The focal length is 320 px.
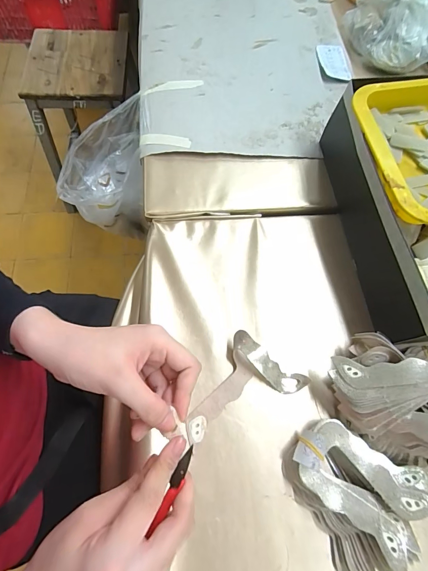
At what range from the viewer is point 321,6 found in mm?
596

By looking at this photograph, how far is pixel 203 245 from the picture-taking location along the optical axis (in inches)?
17.51

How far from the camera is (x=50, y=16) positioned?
36.10 inches

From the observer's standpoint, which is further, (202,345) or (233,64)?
(233,64)

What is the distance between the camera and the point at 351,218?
1.523ft

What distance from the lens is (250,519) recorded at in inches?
13.70

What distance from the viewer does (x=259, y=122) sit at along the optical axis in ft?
1.652

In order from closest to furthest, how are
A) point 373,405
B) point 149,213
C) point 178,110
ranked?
point 373,405 → point 149,213 → point 178,110

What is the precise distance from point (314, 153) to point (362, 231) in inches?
5.65

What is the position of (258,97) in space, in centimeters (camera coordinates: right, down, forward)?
(7.6, -32.0, 52.3)

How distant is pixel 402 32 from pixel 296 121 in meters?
0.243

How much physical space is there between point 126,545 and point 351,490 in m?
0.226

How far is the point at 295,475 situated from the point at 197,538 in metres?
0.114

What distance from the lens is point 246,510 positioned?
35.0cm

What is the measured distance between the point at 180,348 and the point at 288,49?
59.1 cm

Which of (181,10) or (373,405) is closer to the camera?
(373,405)

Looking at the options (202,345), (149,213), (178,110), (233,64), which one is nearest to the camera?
(202,345)

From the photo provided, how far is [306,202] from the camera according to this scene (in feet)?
1.536

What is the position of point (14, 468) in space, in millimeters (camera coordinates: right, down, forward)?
(-210, 191, 359)

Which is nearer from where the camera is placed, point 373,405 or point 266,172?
point 373,405

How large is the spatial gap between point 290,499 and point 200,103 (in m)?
0.552

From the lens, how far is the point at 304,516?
35.1 cm

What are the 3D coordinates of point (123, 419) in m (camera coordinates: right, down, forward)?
(-0.107, 0.156, 0.394)
